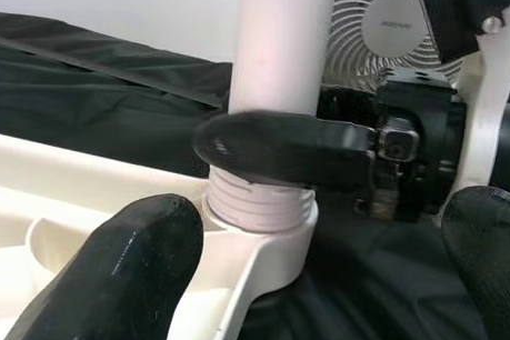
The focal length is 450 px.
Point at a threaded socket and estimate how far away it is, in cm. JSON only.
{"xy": [259, 211], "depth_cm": 19.7}
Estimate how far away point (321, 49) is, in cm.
17.8
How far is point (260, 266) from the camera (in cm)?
19.6
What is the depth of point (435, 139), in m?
0.163
